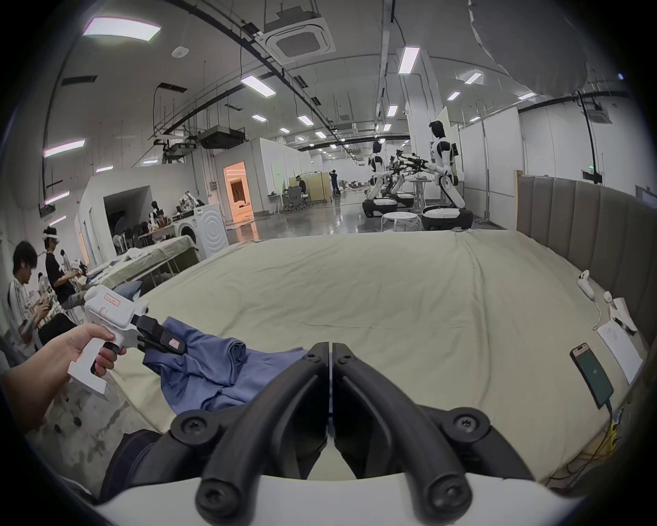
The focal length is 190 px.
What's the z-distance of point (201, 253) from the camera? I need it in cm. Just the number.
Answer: 247.1
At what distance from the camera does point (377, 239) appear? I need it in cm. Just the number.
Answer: 97.5
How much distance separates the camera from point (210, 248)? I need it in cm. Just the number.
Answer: 255.2
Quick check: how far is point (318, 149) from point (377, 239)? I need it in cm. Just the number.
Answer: 813.3
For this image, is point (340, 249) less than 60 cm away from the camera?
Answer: no
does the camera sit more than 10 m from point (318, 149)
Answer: no
